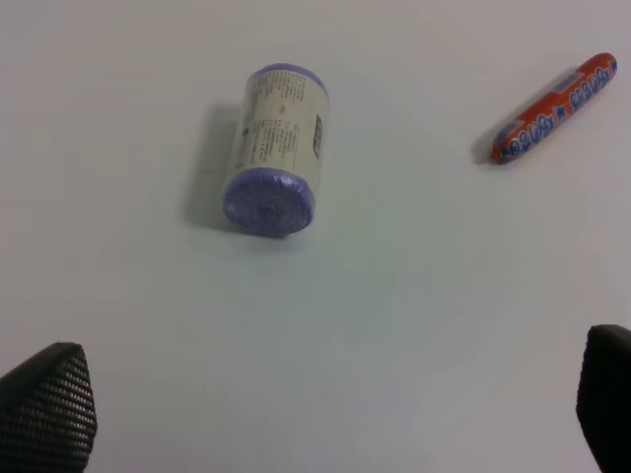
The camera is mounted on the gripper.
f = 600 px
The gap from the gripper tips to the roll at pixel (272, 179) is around 26.1 centimeters.
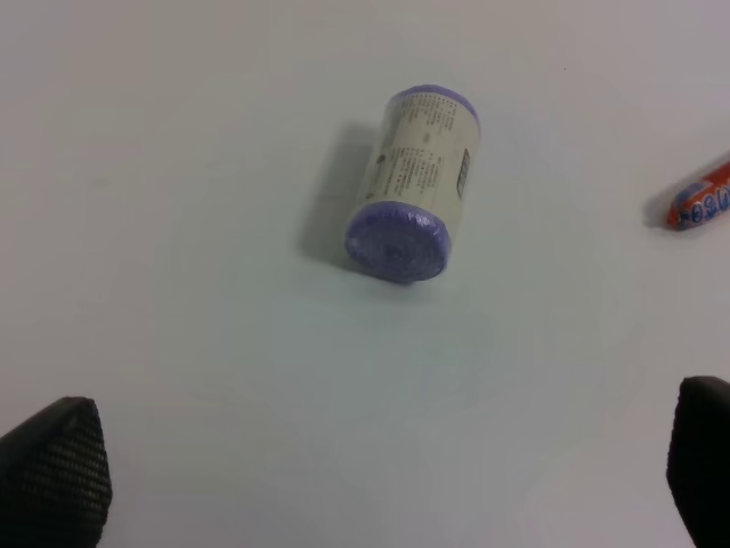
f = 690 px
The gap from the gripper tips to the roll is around 26.0 centimeters.
